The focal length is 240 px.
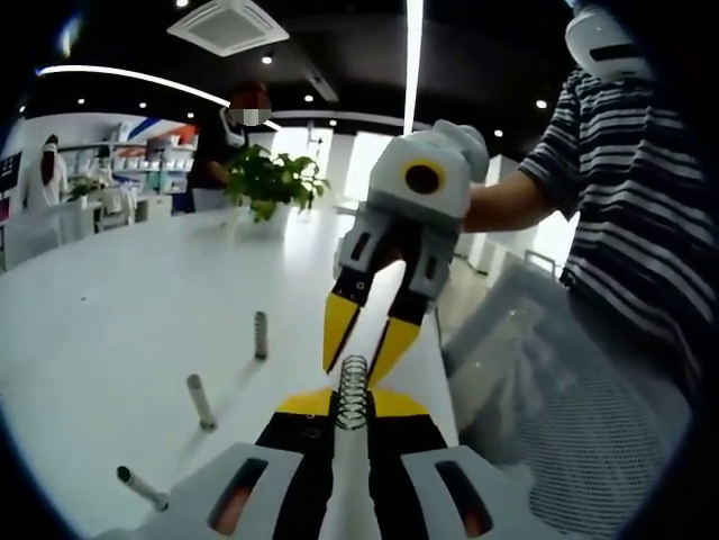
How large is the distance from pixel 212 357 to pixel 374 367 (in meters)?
0.198

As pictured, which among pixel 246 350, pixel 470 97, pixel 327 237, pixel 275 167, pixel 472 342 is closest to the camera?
pixel 246 350

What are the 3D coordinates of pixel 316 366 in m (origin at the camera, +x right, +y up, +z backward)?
(-0.046, -0.099, -0.257)

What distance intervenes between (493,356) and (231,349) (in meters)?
0.329

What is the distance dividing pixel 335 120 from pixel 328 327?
532.4 cm

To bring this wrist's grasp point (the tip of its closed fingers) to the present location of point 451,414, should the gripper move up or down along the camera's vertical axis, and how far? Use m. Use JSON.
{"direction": "down", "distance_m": 0.086}

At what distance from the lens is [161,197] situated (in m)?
2.074

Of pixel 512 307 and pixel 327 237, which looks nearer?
pixel 512 307

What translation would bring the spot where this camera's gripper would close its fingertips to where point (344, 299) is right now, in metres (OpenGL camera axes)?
(-0.011, 0.046, -0.035)

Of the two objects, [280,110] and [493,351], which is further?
[280,110]

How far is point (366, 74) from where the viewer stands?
2.689 m

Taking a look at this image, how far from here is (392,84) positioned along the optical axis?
2860 millimetres

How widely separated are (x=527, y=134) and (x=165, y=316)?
183.84 inches

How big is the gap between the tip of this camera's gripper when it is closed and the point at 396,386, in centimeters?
15.1

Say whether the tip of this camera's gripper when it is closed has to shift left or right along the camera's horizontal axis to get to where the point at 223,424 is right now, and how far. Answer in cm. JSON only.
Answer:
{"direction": "left", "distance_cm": 11.8}

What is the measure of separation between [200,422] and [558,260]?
3.894 meters

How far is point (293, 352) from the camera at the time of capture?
0.271 m

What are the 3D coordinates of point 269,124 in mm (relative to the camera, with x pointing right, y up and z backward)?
(-2020, 3581, -4369)

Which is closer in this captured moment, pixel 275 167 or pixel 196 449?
pixel 196 449

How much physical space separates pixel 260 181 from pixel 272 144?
494.1 centimetres

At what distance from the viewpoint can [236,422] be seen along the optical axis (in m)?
0.160

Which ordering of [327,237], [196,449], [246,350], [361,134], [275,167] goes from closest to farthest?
1. [196,449]
2. [246,350]
3. [275,167]
4. [327,237]
5. [361,134]

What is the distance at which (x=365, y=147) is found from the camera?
4.329 meters

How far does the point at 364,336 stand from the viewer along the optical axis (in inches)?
13.14

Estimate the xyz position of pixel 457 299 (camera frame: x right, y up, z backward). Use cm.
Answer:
(125.9, -25.0, -276.4)

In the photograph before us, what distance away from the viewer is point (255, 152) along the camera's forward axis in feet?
2.343

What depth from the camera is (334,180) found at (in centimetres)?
460.5
